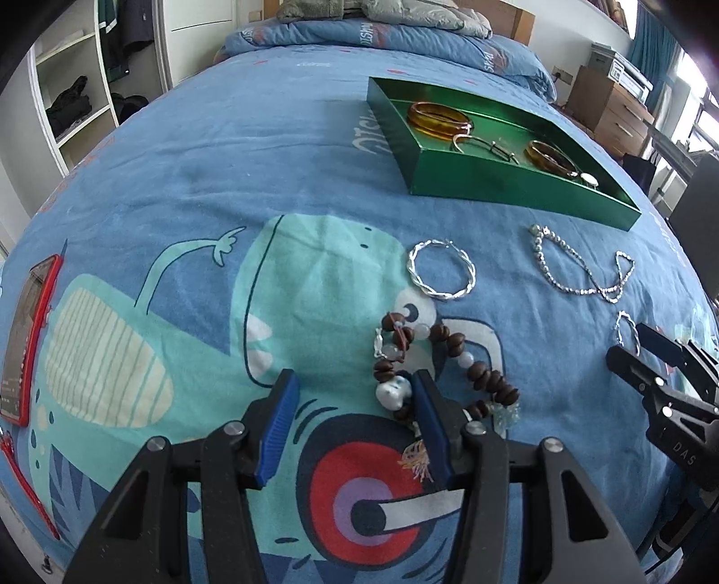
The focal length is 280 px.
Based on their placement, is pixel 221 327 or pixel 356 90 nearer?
pixel 221 327

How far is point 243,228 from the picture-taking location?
5.84 inches

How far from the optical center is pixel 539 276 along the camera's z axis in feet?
0.48

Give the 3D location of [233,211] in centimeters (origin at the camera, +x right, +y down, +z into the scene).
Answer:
(-7.8, -5.8, 15.5)

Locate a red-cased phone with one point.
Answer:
(27,340)

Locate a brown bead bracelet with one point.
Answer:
(444, 355)

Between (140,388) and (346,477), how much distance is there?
0.11 m

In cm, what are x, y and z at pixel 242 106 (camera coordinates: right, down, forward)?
(-14.4, -24.9, 26.4)

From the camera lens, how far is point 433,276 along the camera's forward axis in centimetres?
14.1

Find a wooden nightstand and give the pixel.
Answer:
[610, 108]

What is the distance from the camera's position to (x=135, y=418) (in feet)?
0.31

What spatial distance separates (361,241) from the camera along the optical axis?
0.15m

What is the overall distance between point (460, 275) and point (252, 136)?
0.22 meters

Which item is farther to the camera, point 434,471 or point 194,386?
point 194,386

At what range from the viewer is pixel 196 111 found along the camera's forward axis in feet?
0.89

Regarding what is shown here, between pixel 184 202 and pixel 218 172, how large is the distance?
37 mm

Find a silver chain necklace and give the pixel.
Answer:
(579,274)

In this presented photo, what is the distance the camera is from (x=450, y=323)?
0.13 meters

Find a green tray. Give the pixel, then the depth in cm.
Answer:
(508, 179), 15.8 cm

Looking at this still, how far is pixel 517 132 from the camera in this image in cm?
28.4

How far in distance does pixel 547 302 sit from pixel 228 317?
0.18m

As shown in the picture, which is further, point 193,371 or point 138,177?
point 138,177
